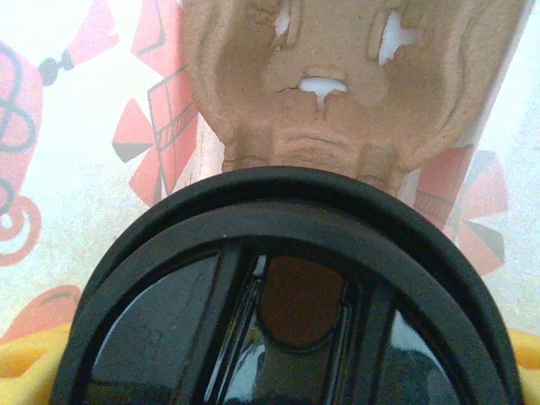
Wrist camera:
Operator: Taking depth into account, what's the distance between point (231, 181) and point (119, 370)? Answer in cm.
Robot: Approx. 4.2 cm.
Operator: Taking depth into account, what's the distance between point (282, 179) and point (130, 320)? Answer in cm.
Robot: Approx. 4.1 cm.
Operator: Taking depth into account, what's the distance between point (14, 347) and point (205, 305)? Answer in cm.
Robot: Approx. 4.6 cm.
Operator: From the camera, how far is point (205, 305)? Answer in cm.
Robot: Approx. 6.1 cm.
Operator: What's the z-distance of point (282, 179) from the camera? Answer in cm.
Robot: Approx. 6.9 cm.
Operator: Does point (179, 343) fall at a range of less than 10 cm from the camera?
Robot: Yes.
